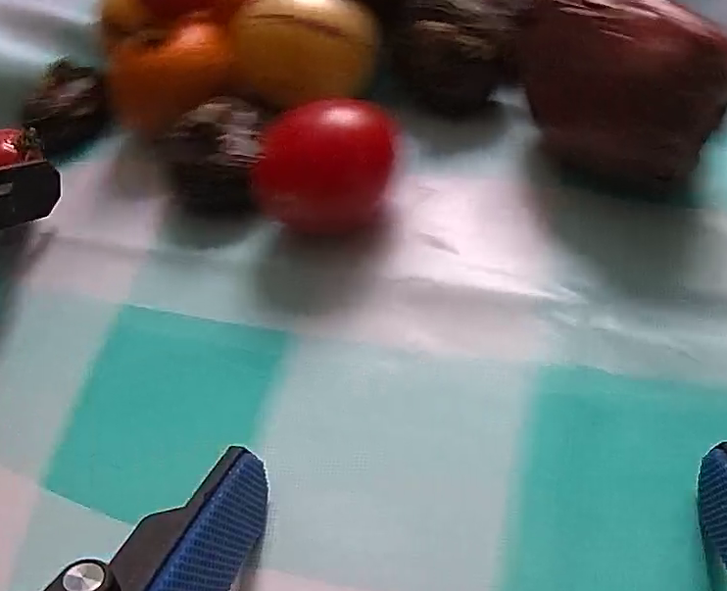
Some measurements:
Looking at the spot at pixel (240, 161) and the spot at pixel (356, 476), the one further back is the spot at pixel (240, 161).
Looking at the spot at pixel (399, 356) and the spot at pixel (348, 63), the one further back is the spot at pixel (348, 63).
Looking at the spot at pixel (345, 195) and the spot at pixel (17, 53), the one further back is the spot at pixel (17, 53).
